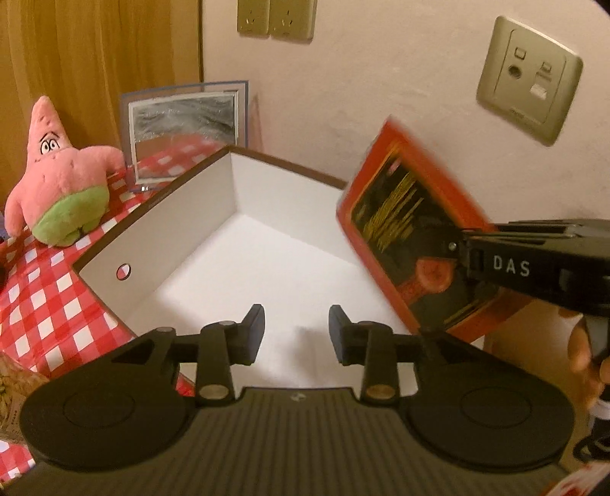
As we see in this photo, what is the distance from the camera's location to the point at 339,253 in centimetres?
37.4

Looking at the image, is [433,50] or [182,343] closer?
[182,343]

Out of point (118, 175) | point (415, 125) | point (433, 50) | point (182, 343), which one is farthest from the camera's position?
point (118, 175)

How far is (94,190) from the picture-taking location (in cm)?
35.4

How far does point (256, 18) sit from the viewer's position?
32.9 centimetres

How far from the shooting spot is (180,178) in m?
0.298

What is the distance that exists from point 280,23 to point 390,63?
0.177 metres

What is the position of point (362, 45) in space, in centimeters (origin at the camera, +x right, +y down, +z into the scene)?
(7.2, -21.6, 25.6)

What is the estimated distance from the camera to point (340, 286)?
0.349 meters

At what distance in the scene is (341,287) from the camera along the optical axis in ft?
1.146

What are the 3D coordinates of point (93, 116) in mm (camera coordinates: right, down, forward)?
(-382, -233, 394)

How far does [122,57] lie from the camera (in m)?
0.363

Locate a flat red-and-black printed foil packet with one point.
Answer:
(404, 225)

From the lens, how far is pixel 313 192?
1.081 ft

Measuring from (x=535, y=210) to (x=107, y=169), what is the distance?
0.580 m

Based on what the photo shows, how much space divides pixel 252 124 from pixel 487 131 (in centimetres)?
38.6

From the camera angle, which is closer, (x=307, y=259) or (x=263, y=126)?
(x=307, y=259)

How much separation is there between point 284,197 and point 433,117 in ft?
0.669
